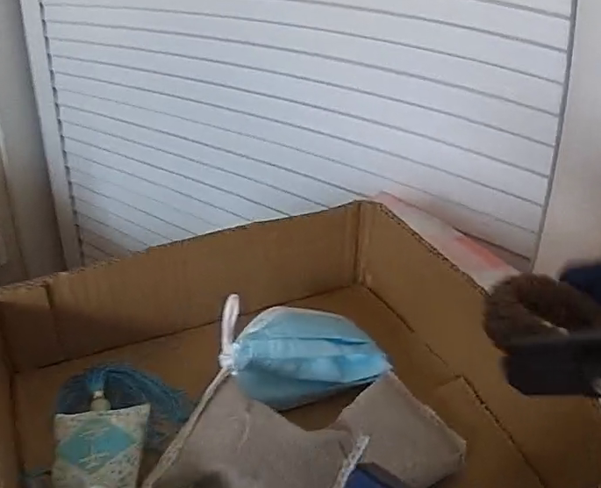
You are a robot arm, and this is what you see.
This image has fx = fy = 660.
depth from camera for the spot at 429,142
That's 21.7 inches.
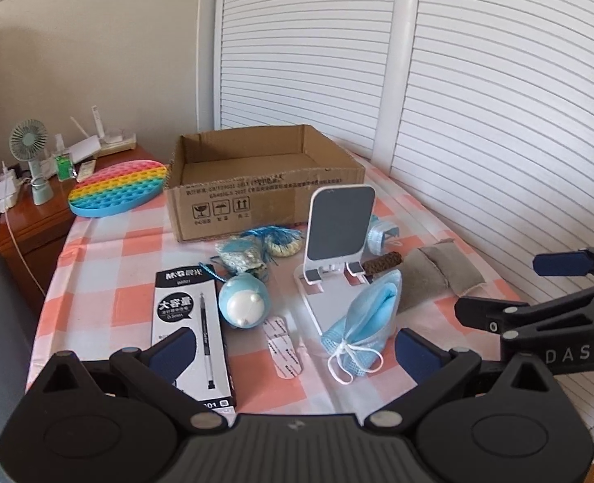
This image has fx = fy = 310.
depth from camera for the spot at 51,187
That's 24.1 inches.
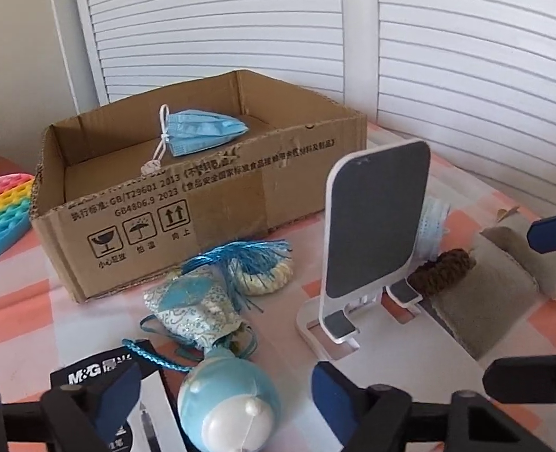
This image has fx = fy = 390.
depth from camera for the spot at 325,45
That's 21.8 inches.
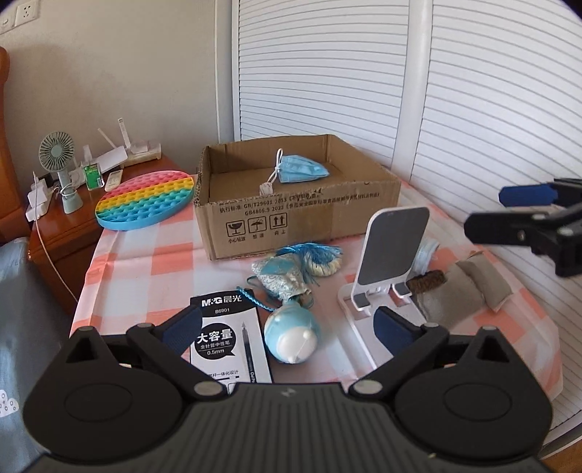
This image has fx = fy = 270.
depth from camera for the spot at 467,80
That's 13.3 inches.
